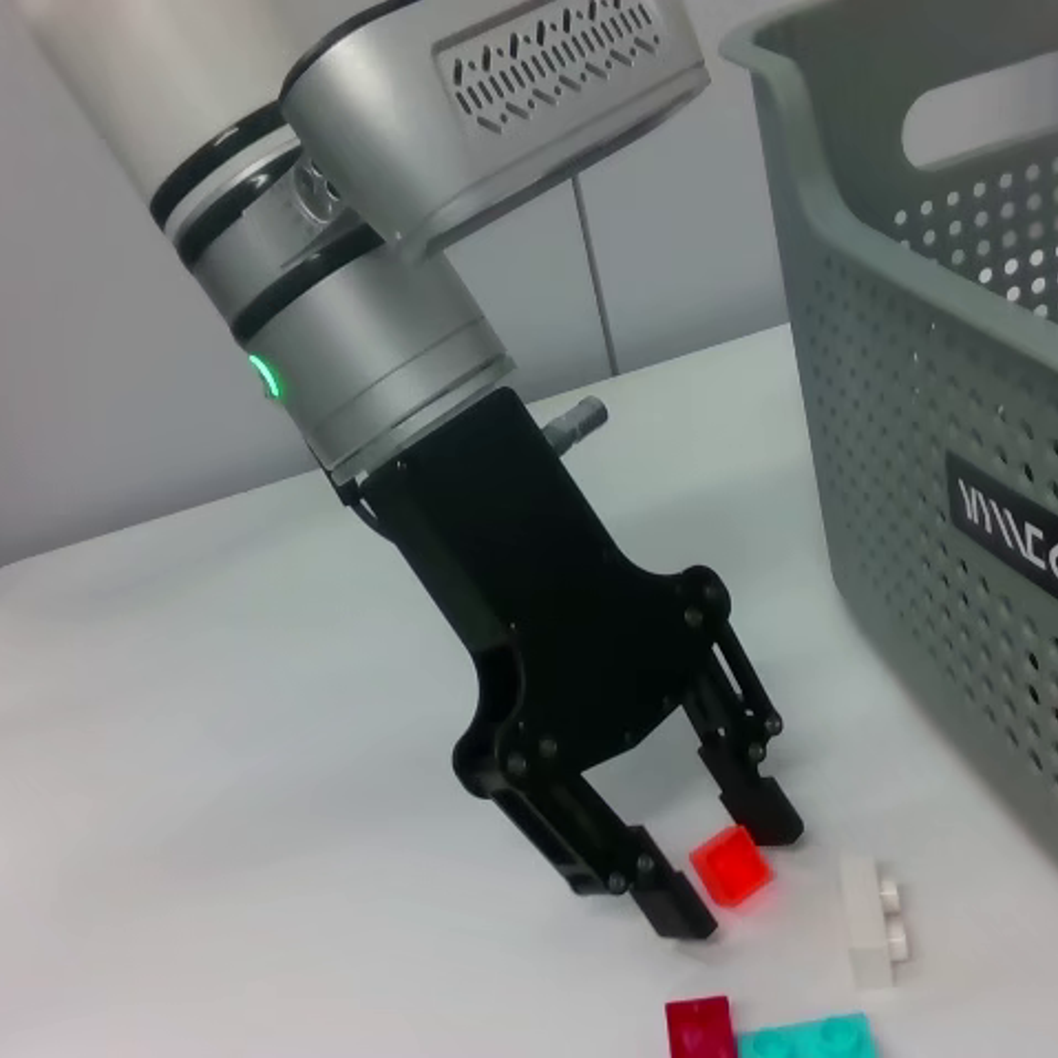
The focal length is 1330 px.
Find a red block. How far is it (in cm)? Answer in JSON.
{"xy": [727, 866], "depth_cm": 36.8}
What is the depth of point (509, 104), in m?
0.26
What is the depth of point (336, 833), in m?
0.43
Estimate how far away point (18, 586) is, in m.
0.64
